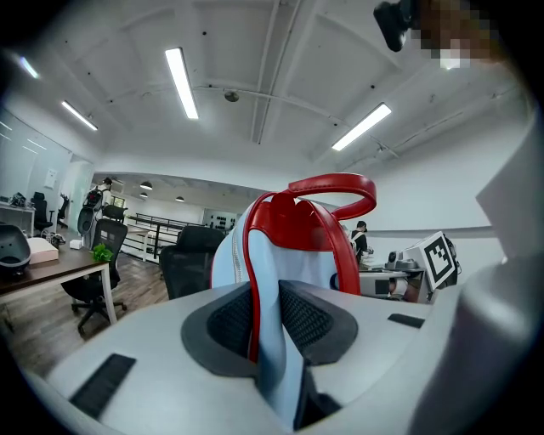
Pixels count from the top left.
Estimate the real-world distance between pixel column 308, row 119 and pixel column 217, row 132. 7.4 ft.
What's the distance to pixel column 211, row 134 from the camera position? 9.1 ft.
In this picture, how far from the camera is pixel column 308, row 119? 7.0 ft.
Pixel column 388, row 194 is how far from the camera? 7.5 ft.
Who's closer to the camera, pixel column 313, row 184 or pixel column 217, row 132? Pixel column 313, row 184.
